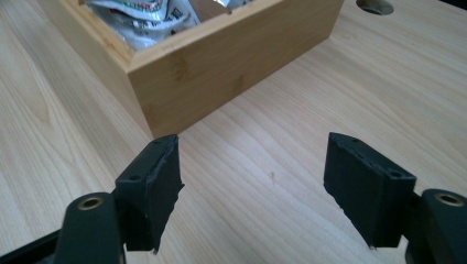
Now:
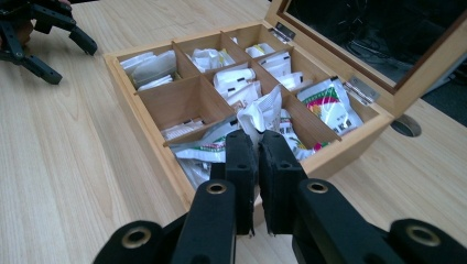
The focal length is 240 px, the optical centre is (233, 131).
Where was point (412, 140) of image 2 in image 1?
[384, 17]
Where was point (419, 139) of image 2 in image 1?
[391, 15]
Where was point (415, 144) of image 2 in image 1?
[388, 20]
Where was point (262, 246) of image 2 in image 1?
[226, 125]
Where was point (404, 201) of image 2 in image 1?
[380, 68]
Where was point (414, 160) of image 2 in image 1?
[388, 33]
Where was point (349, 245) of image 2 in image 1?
on the gripper
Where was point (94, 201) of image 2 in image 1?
[25, 109]
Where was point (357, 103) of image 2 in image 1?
out of view
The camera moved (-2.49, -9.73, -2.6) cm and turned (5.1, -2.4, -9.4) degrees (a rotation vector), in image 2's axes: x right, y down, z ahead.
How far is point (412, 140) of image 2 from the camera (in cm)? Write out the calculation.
In image 1: (384, 17)
Lens distortion: small
With the camera's turn undone = (384, 17) rotated by (-5.1, 2.4, 9.4) degrees = (408, 66)
Parallax in y = 66 − 140 = -74 px
Pixels from centre = 66 − 131 = -65 px
Depth = (focal length × move down − pixels from centre × move ahead) / parallax = (240 × (-9.73) − (-65) × (-2.6)) / (-74) = (-2335.2 − 169) / (-74) = -2504.2 / (-74) = 33.8 cm
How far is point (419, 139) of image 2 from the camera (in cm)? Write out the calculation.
In image 1: (391, 15)
Lens distortion: small
With the camera's turn undone = (391, 15) rotated by (-5.1, 2.4, 9.4) degrees = (415, 65)
Parallax in y = 65 − 139 = -74 px
Pixels from centre = 65 − 131 = -66 px
Depth = (focal length × move down − pixels from centre × move ahead) / parallax = (240 × (-9.73) − (-66) × (-2.6)) / (-74) = (-2335.2 − 171.6) / (-74) = -2506.8 / (-74) = 33.9 cm
